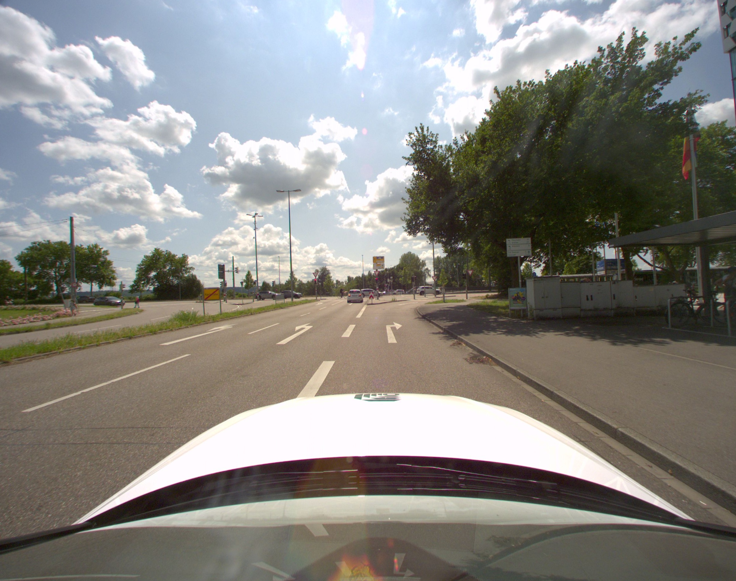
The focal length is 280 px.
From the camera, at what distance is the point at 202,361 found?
19.7 ft

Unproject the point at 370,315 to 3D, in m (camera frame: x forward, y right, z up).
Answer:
(15.83, -0.12, -1.51)

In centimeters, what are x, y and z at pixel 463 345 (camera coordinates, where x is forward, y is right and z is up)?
(725, 238, -148)

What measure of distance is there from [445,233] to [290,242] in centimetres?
2009

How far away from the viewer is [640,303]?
10.4m

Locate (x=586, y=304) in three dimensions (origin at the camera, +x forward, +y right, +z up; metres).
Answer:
(10.44, 8.11, -0.58)

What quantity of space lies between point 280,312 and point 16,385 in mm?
14237

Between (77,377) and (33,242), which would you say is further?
(33,242)

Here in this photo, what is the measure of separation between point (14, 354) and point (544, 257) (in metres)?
42.2

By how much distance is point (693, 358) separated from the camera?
4745 millimetres

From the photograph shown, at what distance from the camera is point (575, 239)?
30.5m

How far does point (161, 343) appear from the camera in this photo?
800 cm

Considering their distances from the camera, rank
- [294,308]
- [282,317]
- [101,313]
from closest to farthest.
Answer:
[282,317] < [294,308] < [101,313]

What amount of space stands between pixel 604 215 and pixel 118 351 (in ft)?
61.0

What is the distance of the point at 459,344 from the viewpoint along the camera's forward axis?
7551 mm

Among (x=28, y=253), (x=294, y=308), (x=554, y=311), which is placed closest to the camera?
(x=554, y=311)

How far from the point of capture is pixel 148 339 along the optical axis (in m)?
8.89

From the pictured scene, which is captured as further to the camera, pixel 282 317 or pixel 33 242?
pixel 33 242

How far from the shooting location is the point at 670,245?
8105 mm

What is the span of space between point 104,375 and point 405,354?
580 cm

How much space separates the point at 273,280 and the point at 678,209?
58.0m

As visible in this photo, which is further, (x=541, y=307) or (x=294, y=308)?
(x=294, y=308)

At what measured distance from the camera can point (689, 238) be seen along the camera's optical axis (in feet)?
24.3
